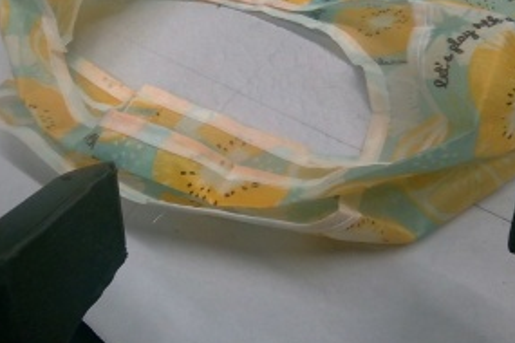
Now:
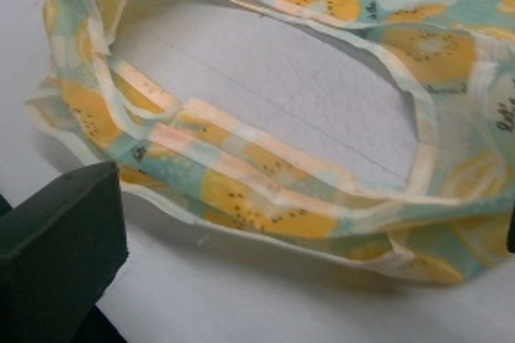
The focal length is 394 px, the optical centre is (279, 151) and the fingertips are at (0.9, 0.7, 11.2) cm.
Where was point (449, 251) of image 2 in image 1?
[399, 212]
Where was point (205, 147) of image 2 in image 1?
[156, 129]
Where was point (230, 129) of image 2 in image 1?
[183, 111]
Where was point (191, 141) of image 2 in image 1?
[143, 125]
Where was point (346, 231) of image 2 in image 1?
[295, 198]
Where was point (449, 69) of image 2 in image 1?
[398, 41]
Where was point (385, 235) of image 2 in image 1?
[336, 200]
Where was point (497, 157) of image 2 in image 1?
[441, 117]
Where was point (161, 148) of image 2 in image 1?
[113, 134]
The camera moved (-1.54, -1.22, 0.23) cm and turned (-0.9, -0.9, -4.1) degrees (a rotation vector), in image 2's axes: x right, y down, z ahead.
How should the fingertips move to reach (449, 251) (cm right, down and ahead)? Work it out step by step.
Same point in image 1: (399, 212)
Lens distortion: small
With the camera's turn undone = (399, 212) rotated by (0.9, 0.9, 4.1) degrees = (401, 215)
Parallax in x = 401 − 449 = -48 px
Pixels from centre = 401 − 279 = 122 px
Depth = (focal length × move right − pixels from centre × move ahead) / parallax = (394 × (-1.54) − 122 × 0.23) / (-48) = (-606.76 − 28.06) / (-48) = -634.82 / (-48) = 13.2 cm
Right of the camera = (x − centre x) × depth / focal length = (449 − 279) × 13.2 / 394 = 5.7 cm
Down from the camera = (y − centre y) × depth / focal length = (251 − 151) × 13.2 / 394 = 3.4 cm
From the fingertips = (right, down, depth) − fingertips = (5.7, 3.4, 13.2) − (0.9, 0.7, 11.2) = (4.8, 2.7, 2.0) cm
Between the fingers? no
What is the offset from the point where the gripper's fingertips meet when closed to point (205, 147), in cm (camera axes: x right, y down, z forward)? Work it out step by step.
Same point in image 1: (156, 129)
Lens distortion: small
With the camera's turn undone = (156, 129) rotated by (0.9, 0.9, 4.1) degrees = (165, 114)
Parallax in x = 165 − 205 = -40 px
Pixels from centre = 165 − 279 = -114 px
Depth = (focal length × move right − pixels from centre × move ahead) / parallax = (394 × (-1.54) − (-114) × 0.23) / (-40) = (-606.76 − (-26.22)) / (-40) = -580.54 / (-40) = 14.5 cm
Right of the camera = (x − centre x) × depth / focal length = (205 − 279) × 14.5 / 394 = -2.7 cm
Down from the camera = (y − centre y) × depth / focal length = (147 − 151) × 14.5 / 394 = -0.1 cm
From the fingertips = (right, down, depth) − fingertips = (-2.7, -0.1, 14.5) − (0.9, 0.7, 11.2) = (-3.6, -0.8, 3.3) cm
Between the fingers? no
